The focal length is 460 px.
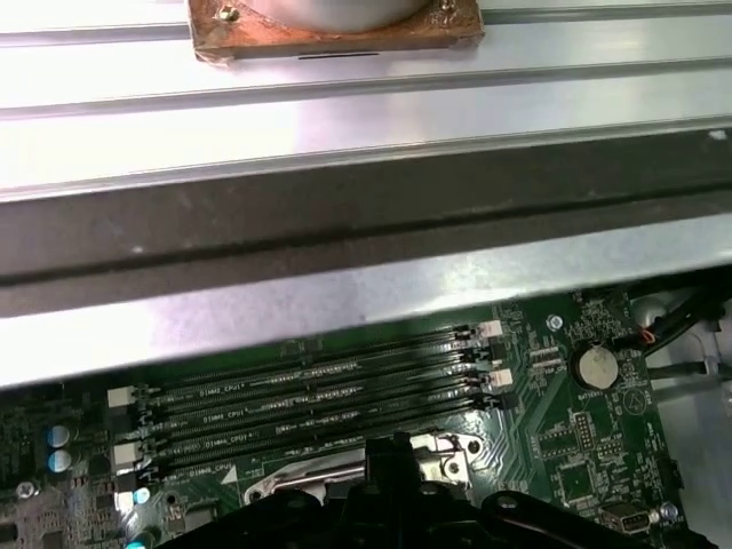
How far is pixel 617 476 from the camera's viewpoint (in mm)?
208

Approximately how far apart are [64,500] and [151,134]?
0.164m

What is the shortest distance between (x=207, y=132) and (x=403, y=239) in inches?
8.11

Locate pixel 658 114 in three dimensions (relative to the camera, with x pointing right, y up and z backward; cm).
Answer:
(17.8, 9.9, -27.1)

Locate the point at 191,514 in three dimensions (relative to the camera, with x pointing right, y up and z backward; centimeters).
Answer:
(-6.7, -9.2, -17.6)

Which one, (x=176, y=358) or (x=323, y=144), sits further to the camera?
(x=323, y=144)

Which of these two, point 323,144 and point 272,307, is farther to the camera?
point 323,144

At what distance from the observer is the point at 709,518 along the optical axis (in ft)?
0.743

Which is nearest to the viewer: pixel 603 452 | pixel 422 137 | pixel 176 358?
pixel 176 358

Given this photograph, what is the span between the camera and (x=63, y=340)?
0.148ft

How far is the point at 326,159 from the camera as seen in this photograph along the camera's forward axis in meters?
0.236

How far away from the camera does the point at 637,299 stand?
24.3 centimetres

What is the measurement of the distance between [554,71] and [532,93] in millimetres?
21

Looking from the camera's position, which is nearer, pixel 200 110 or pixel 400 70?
pixel 200 110

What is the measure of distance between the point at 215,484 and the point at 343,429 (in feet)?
0.181

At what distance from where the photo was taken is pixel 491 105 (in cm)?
25.5

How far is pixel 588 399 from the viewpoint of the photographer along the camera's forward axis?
0.695 feet

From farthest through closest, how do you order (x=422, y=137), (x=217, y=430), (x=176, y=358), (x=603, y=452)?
(x=422, y=137)
(x=603, y=452)
(x=217, y=430)
(x=176, y=358)

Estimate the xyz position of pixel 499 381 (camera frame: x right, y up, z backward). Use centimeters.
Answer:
(5.6, -4.2, -18.7)

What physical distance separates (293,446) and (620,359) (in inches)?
6.27

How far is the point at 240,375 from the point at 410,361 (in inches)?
2.83

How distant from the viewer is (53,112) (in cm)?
21.6

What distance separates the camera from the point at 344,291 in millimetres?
50
